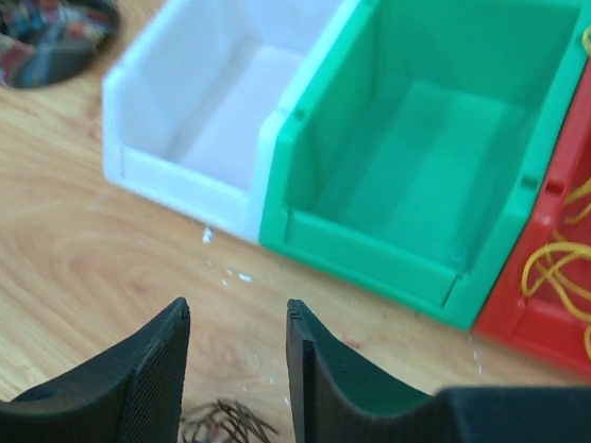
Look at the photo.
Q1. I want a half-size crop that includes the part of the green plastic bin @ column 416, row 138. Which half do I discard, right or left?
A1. left

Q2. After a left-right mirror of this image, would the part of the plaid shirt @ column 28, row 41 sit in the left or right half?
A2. right

